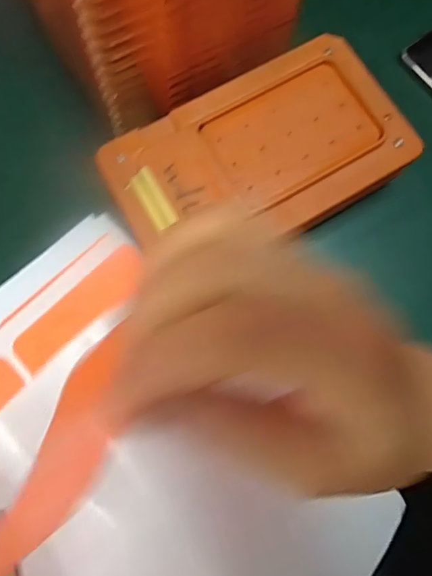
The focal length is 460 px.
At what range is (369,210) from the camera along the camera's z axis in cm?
36.2

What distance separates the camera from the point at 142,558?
0.323 metres

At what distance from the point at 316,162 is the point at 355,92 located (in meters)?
0.062

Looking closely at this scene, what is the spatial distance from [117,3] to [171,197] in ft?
0.382

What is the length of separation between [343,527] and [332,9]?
20.78 inches

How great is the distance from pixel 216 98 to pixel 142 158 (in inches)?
2.74

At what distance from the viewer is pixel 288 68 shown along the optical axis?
30.8 centimetres

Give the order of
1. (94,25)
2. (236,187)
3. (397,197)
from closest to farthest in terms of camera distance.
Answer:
(94,25) → (236,187) → (397,197)

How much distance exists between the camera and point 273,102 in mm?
303

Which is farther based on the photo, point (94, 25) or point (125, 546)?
point (125, 546)

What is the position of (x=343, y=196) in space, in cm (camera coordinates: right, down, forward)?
(8.3, -6.2, 28.8)

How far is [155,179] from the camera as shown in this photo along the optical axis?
0.290 meters

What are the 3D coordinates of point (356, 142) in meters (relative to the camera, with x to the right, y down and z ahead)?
(0.096, -0.102, 0.297)

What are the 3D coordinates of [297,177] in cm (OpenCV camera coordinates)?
(5.4, -7.6, 29.4)

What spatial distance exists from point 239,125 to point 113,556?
0.938 ft

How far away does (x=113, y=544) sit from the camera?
32.4 centimetres

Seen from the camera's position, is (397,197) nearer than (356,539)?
No

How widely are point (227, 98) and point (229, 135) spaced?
30 mm

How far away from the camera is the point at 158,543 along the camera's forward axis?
1.058ft

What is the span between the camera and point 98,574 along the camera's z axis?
32.4 centimetres

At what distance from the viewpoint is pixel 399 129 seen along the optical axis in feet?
0.998

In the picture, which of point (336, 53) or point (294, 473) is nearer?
point (294, 473)

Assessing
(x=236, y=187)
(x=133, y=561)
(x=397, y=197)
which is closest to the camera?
(x=236, y=187)
